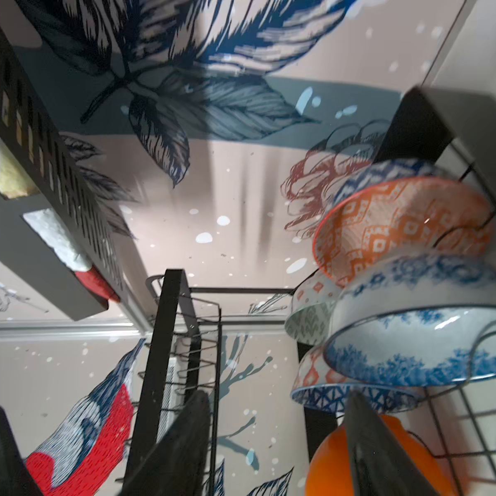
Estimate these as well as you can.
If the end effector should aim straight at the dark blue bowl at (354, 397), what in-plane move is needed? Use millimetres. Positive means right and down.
(+25, -8)
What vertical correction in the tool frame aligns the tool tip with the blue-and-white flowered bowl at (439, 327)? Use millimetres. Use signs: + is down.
+53
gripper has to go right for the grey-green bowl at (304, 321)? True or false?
true
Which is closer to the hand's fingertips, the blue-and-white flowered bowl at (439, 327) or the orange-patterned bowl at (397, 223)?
blue-and-white flowered bowl
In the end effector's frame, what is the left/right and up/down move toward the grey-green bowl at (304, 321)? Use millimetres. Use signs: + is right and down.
(+33, +121)
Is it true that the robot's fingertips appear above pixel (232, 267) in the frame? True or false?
false
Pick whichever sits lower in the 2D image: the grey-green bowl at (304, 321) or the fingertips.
the fingertips
